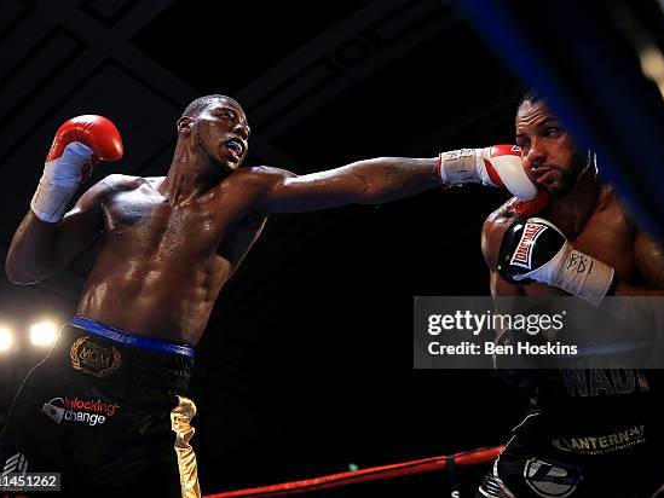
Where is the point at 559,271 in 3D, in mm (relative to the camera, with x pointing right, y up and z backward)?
(554, -54, -1659)

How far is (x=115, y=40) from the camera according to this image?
5.11 meters

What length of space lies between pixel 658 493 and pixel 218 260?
1360 mm

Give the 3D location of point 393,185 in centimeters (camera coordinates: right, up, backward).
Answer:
(18, 18, -196)

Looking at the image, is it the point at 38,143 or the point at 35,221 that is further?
the point at 38,143

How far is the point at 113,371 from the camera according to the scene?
1.94 m

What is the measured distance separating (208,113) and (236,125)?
0.12 meters

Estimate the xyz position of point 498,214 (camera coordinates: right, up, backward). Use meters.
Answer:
(0.51, 0.11, -2.08)

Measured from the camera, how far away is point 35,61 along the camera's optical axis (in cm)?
511

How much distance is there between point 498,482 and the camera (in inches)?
68.2

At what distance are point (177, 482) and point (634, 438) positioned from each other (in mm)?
1189

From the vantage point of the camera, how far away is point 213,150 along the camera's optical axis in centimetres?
233

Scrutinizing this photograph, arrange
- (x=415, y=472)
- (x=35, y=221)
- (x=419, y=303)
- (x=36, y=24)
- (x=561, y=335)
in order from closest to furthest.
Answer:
(x=561, y=335) → (x=35, y=221) → (x=415, y=472) → (x=36, y=24) → (x=419, y=303)

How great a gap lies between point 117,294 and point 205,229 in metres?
0.32

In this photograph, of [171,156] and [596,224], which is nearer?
[596,224]

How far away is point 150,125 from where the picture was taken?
5683 millimetres

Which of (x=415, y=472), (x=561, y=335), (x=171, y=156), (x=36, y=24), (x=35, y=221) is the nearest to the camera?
(x=561, y=335)

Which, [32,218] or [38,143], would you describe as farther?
[38,143]

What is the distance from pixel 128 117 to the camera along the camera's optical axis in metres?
5.58

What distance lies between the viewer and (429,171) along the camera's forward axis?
76.7 inches

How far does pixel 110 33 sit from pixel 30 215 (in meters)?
3.31

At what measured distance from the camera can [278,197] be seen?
209 centimetres

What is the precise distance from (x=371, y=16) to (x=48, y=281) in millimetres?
3707
